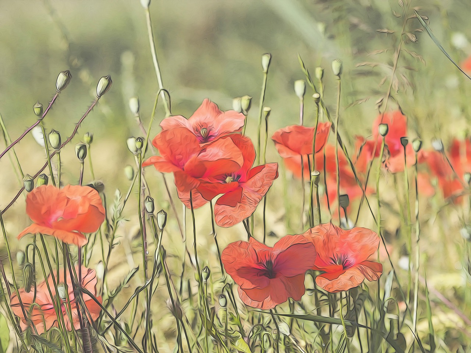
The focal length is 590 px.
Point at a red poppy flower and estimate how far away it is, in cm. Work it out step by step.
Location: (193, 159)
Edge pixels: (144, 161), (242, 162)
Size in the image = √((242 − 144)² + (162 − 161)²) = 98 px
Real size ≈ 7.2 cm
Depth = focal length × real size ÷ size in the image = 590 × 7.2 ÷ 98 = 43.3 cm
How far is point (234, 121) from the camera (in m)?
0.473
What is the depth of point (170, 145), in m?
0.438
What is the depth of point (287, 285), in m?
0.425
